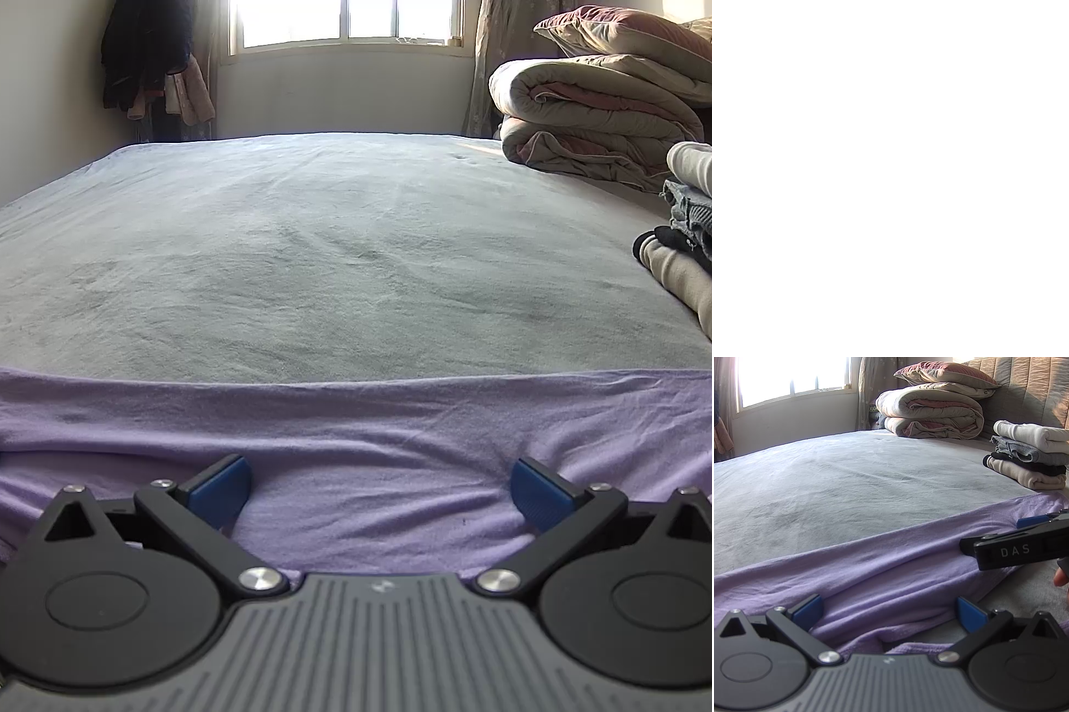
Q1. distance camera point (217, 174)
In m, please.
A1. 0.678 m

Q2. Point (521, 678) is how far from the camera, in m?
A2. 0.034 m

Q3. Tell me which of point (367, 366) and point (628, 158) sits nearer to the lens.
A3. point (367, 366)

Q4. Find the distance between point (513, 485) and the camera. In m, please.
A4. 0.136 m

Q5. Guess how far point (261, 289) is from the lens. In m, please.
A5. 0.276 m

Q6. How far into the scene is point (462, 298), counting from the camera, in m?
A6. 0.263 m

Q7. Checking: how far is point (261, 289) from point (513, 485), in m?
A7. 0.208 m

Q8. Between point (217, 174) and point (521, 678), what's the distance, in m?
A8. 0.798 m

